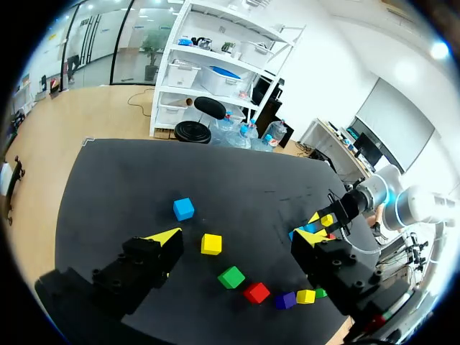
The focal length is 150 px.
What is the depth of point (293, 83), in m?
1.98
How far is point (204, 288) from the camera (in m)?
0.20
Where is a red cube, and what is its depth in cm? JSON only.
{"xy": [256, 292], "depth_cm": 19.8}
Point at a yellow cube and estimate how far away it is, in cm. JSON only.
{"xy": [211, 242], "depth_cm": 23.7}
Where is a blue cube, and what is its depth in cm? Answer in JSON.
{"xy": [184, 210], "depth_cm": 25.6}
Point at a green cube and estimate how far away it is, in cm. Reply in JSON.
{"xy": [232, 277], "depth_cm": 20.7}
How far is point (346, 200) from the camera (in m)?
0.32
